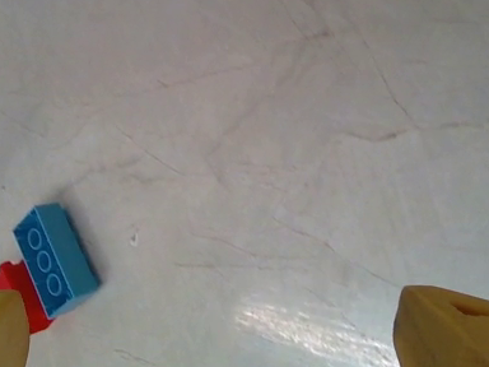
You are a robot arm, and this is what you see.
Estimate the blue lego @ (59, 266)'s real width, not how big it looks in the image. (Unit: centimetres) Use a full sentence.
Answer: The real width of the blue lego @ (59, 266) is roughly 3.8 centimetres.
